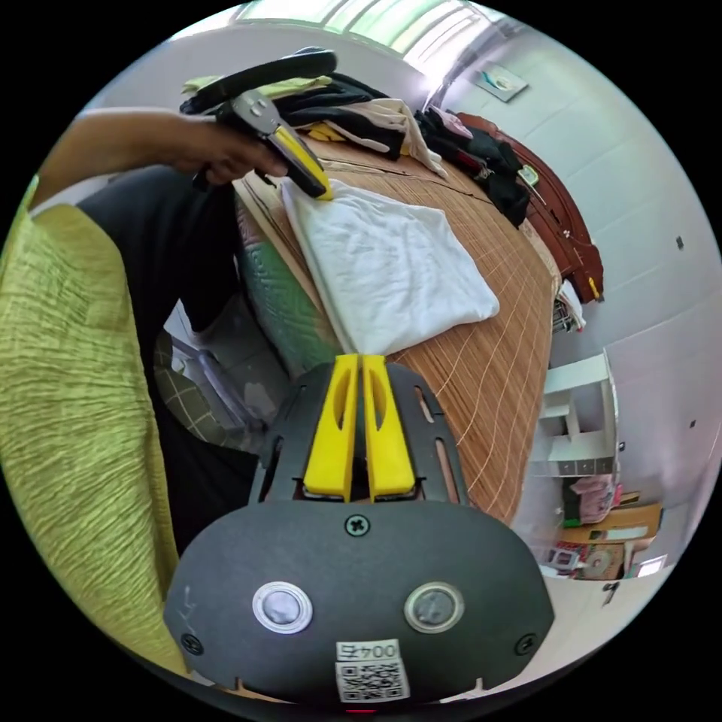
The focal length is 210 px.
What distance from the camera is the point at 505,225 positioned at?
960 mm

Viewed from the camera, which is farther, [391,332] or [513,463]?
[513,463]

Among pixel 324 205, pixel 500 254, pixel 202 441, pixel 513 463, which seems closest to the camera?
pixel 202 441

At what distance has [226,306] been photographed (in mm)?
612

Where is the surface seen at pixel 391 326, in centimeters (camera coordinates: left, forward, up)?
(-3.2, 23.2, 4.6)

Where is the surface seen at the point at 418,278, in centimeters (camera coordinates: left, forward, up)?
(-8.7, 30.7, 13.8)

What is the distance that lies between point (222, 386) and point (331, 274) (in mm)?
495

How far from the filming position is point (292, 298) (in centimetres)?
23.2

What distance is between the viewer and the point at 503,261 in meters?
0.649

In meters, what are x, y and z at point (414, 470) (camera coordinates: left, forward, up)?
(-0.017, 0.064, -0.035)

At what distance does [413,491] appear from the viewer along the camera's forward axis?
6.0 cm

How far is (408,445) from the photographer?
7.2cm

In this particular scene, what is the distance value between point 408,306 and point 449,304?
12.6cm

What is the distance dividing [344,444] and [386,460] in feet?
0.051

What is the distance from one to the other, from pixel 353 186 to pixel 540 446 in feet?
9.271

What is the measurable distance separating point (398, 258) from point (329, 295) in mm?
152

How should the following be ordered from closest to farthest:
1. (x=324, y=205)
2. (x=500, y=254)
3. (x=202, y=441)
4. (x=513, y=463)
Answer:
1. (x=202, y=441)
2. (x=324, y=205)
3. (x=513, y=463)
4. (x=500, y=254)

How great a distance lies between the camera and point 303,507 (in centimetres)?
4.8

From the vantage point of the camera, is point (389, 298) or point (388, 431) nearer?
point (388, 431)

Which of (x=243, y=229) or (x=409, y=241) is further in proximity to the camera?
(x=409, y=241)

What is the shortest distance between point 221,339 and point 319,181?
704mm

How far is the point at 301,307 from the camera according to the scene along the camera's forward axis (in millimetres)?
229

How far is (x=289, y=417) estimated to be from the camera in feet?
0.263
